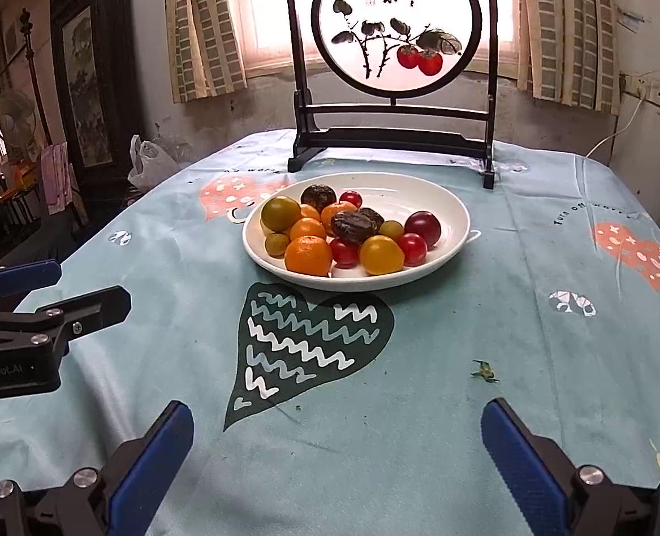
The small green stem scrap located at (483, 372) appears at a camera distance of 237 mm.
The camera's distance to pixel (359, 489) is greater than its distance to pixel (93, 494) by 125 mm.
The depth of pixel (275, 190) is 541 mm.
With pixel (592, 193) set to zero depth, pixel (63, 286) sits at -61 mm.
